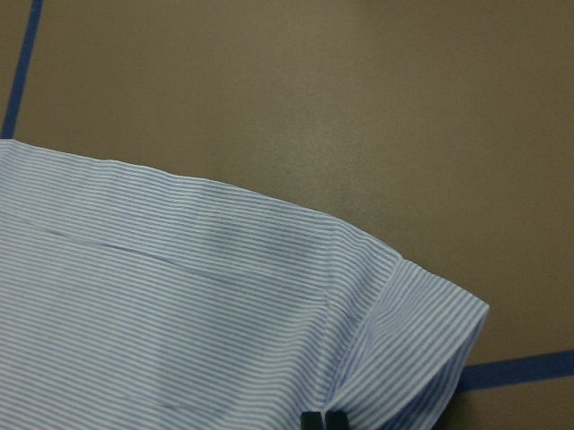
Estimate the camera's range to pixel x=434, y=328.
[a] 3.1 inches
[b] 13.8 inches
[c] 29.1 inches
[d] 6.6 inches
[d] 6.6 inches
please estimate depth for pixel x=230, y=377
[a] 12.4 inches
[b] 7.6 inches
[b] 7.6 inches
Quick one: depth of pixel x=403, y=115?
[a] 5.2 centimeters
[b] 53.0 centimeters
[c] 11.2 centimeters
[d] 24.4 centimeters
[d] 24.4 centimeters
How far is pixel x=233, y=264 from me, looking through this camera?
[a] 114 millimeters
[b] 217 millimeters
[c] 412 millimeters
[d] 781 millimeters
[b] 217 millimeters
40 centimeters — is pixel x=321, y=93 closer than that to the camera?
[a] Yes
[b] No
[a] Yes
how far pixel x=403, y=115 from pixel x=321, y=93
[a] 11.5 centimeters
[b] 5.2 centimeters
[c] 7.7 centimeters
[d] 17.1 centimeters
[b] 5.2 centimeters
